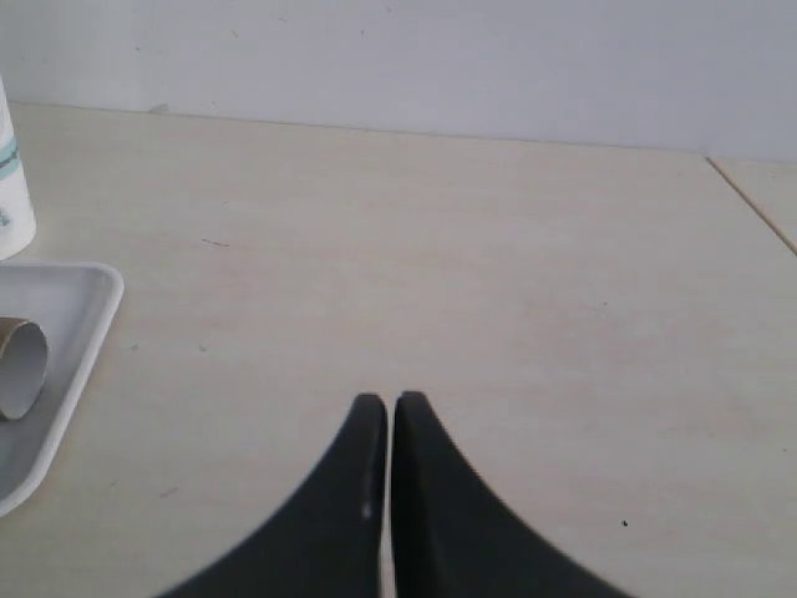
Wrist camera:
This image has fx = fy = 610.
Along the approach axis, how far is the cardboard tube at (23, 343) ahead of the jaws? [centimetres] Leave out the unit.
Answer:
16.8
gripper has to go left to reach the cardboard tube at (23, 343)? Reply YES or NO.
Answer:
YES.
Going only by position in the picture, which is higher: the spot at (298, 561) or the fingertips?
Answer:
The fingertips.
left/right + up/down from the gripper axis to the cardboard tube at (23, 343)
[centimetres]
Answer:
left 17.7, then down 6.3
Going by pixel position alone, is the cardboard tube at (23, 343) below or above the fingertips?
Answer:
Above.
